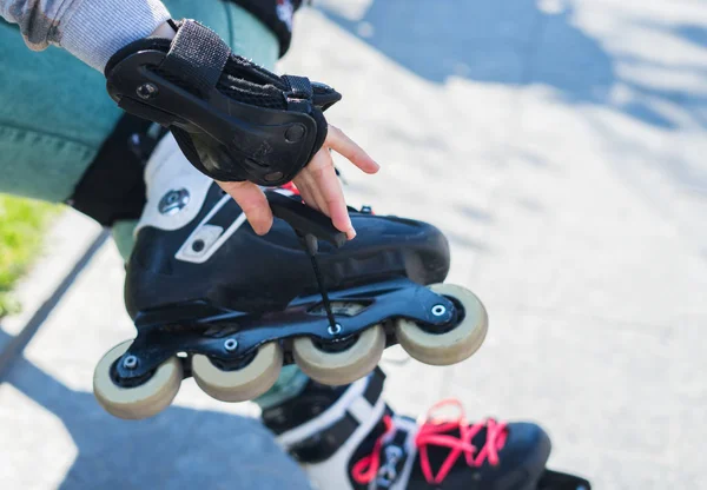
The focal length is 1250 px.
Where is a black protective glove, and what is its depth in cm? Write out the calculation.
Location: (223, 105)
Edges: (112, 58), (319, 147)
Size in the image = sqrt((319 - 112)**2 + (147 - 58)**2) = 225 px
True size ~ 16.3 cm
Distance = focal length * true size / size in the image = 1250 * 16.3 / 225 = 90.6 cm
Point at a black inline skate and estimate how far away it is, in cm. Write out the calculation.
Location: (273, 295)
Edges: (125, 298), (471, 295)
Size in the image = sqrt((471 - 125)**2 + (298 - 295)**2) = 346 px
True size ~ 28.7 cm
Distance = focal length * true size / size in the image = 1250 * 28.7 / 346 = 103.7 cm
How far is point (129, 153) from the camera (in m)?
1.13
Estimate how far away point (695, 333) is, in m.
1.53
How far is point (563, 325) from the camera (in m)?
1.53
